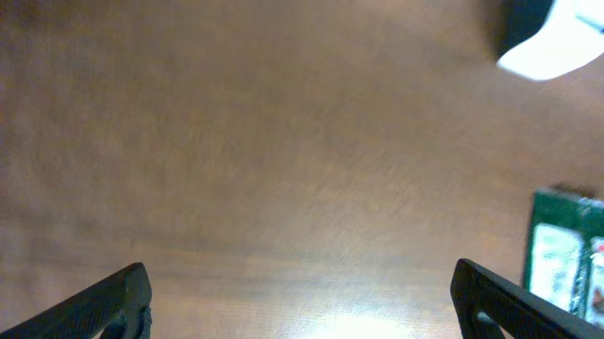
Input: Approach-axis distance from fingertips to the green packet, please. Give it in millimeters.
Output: 186 millimeters from the fingertips.
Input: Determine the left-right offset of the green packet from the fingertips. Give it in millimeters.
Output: 297 millimeters right, approximately.
